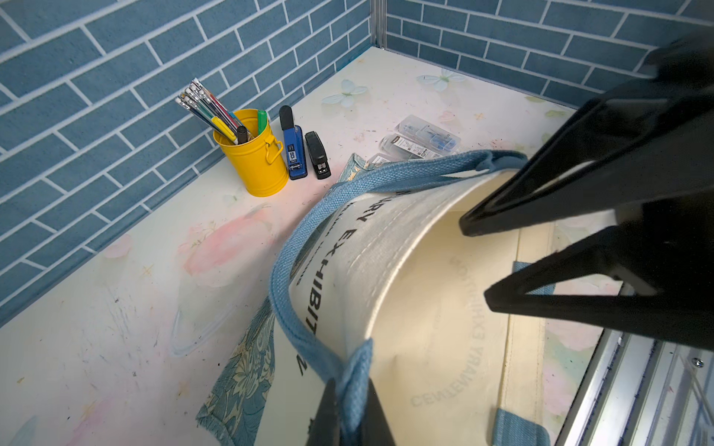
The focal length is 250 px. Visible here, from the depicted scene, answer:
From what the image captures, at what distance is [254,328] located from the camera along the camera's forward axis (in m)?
0.366

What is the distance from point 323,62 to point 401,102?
0.808 feet

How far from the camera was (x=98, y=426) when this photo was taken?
330 millimetres

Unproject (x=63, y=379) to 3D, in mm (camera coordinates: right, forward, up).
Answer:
(-421, 365, -193)

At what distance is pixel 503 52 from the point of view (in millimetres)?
588

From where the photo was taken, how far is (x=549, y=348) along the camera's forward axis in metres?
0.321

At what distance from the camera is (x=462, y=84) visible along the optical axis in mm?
620

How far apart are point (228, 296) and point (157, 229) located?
22.6 cm

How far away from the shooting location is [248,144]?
407 mm

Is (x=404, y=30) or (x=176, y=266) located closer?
(x=176, y=266)

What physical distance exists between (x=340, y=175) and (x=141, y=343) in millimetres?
418

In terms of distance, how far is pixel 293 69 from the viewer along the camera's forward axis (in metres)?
0.613

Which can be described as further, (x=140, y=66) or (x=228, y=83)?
(x=228, y=83)

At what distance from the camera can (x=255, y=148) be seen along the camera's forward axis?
416 mm

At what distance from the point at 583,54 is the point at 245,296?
78.9cm

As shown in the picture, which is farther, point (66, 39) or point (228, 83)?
point (228, 83)

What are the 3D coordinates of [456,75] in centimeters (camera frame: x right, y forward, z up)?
(27.6, 64.1, 39.4)

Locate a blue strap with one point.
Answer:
(293, 246)
